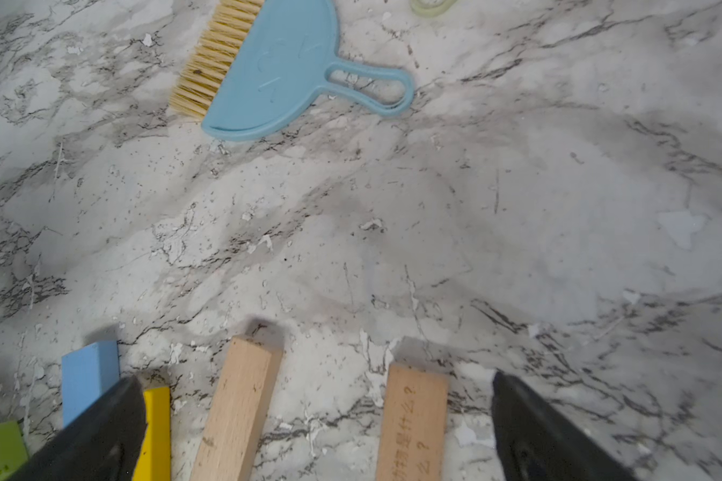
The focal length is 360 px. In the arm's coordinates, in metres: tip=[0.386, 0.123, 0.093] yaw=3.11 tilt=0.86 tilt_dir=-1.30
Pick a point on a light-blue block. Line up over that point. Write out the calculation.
Light-blue block: pixel (92, 363)
Going straight down, the gripper lands at: (368, 370)
Gap right in the image ≈ -0.155 m
Gap up in the image ≈ -0.001 m
Image right, in the arm's axes = (cos(yaw), sin(yaw)) = (cos(3.11), sin(3.11)) = (-1.000, 0.032)
Image up, in the arm's axes = (-sin(yaw), cos(yaw)) = (-0.032, -1.000)
Move = gap right × image right + gap up × image up = -0.155 × (-1.000, 0.032) + (-0.001) × (-0.032, -1.000) = (0.155, -0.004) m
Target = tip + move = (0.386, 0.123) + (0.155, -0.004) = (0.541, 0.119) m
Length of the move = √(0.155² + (-0.004)²) = 0.155 m
Lined up before moving (within 0.02 m)? 0.155 ≥ 0.02, so no
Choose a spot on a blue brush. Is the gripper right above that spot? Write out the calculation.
Blue brush: pixel (264, 61)
Going straight down, the gripper lands at: (368, 370)
Gap right in the image ≈ -0.059 m
Gap up in the image ≈ 0.172 m
Image right, in the arm's axes = (cos(yaw), sin(yaw)) = (cos(3.11), sin(3.11)) = (-1.000, 0.032)
Image up, in the arm's axes = (-sin(yaw), cos(yaw)) = (-0.032, -1.000)
Move = gap right × image right + gap up × image up = -0.059 × (-1.000, 0.032) + 0.172 × (-0.032, -1.000) = (0.053, -0.174) m
Target = tip + move = (0.386, 0.123) + (0.053, -0.174) = (0.439, -0.051) m
Length of the move = √(0.053² + (-0.174)²) = 0.182 m
Lined up (within 0.02 m)? 0.182 ≥ 0.02, so no
